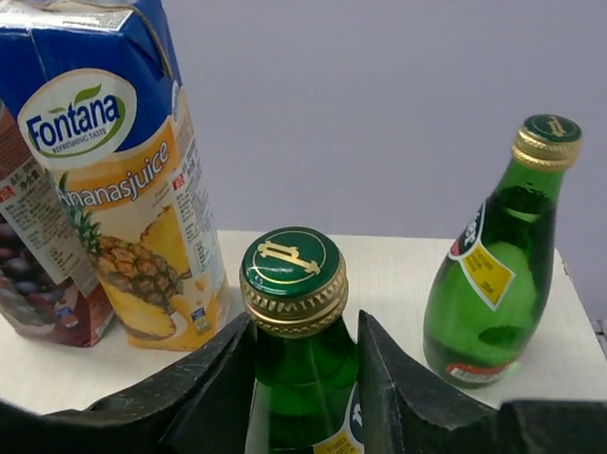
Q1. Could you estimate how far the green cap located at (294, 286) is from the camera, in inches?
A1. Depth: 4 inches.

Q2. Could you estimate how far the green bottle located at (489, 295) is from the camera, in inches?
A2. Depth: 10 inches.

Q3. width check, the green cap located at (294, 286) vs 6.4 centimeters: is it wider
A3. no

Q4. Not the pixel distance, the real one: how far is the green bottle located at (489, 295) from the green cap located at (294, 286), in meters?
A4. I get 0.16 meters.

